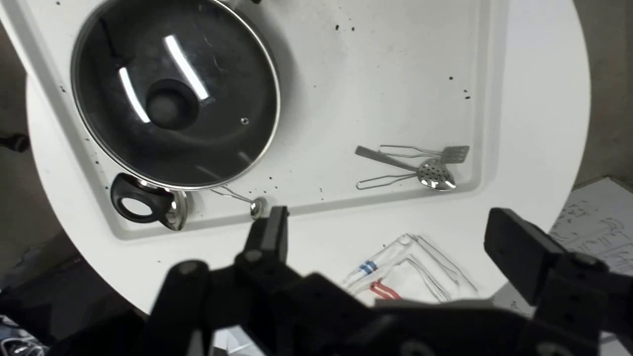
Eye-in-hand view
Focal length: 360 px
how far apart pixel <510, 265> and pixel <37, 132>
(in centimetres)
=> Around 66.3cm.
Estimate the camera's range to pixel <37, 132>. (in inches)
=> Around 22.0in.
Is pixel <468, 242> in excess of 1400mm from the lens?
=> No.
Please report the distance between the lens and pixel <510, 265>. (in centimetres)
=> Around 14.1cm.
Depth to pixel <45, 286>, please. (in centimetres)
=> Around 128.9cm.
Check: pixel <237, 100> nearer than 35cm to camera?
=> No.
